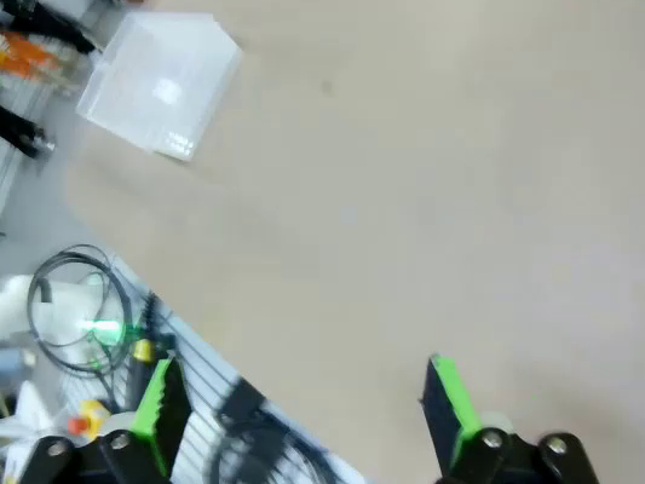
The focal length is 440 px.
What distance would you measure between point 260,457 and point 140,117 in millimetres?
600

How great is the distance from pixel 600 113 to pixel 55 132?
11.720 feet

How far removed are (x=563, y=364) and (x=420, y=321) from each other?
140 mm

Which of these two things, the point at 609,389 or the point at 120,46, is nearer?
the point at 609,389

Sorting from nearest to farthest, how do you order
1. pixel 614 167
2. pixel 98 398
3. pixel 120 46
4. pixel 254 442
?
pixel 614 167 → pixel 254 442 → pixel 120 46 → pixel 98 398

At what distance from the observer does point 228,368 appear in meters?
0.694

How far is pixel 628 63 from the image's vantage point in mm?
338

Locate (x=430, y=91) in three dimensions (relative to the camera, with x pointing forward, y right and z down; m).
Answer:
(0.445, 0.117, -0.161)

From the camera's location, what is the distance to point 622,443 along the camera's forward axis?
28.0 centimetres

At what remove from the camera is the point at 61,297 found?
2.440 feet

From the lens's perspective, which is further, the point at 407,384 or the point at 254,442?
the point at 254,442

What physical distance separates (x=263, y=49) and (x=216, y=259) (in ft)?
1.012

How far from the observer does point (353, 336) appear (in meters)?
0.434

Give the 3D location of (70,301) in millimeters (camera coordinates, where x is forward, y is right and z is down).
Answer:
(760, -492, 119)

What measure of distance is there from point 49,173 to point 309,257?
3.124 m

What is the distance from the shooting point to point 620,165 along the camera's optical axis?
33.2cm

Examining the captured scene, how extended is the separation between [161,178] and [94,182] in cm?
22.0

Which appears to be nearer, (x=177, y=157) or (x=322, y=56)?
(x=322, y=56)

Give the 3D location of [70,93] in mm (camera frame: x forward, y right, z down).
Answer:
(2969, -1997, -1189)

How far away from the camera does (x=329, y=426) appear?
1.394 feet

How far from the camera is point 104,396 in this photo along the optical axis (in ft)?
2.712

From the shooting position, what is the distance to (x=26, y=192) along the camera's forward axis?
3009mm

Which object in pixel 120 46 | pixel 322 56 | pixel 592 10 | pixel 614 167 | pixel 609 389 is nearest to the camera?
pixel 609 389
